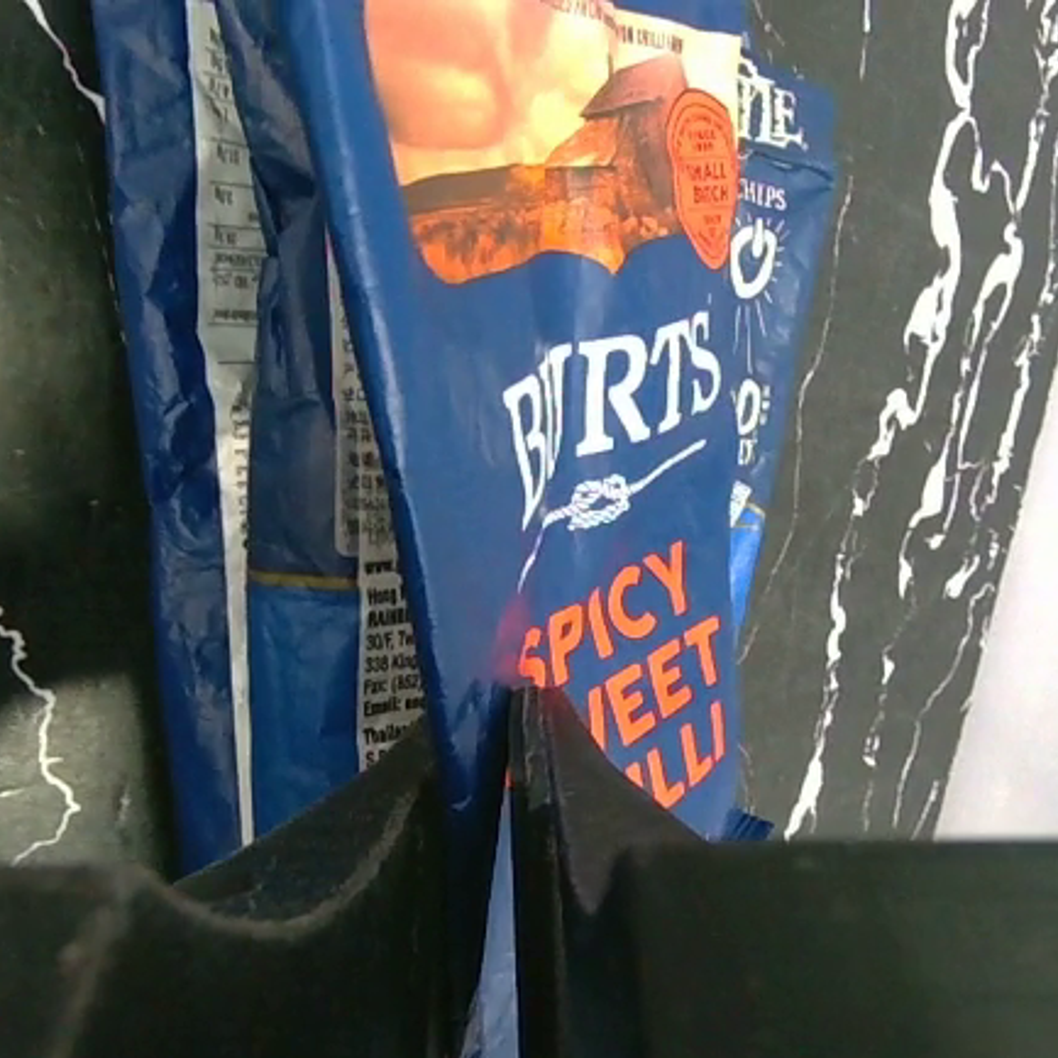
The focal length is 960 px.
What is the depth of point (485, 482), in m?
0.119
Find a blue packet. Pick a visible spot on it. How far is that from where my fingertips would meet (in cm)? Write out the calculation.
Where the fingertips would meet: pixel (494, 704), depth ≈ 14.9 cm
Blue packet: pixel (785, 111), depth ≈ 20.1 cm
Ahead = object depth - fingertip depth = 20.1 - 14.9 = 5.2 cm
Right of the fingertips ≈ 5.9 cm
Down from the fingertips ≈ -11.9 cm
Distance = √(ahead² + right² + down²) = √(5.2² + 5.9² + (-11.9)²) = 14.3 cm
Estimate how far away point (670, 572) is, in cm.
16.5
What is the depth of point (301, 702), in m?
0.135
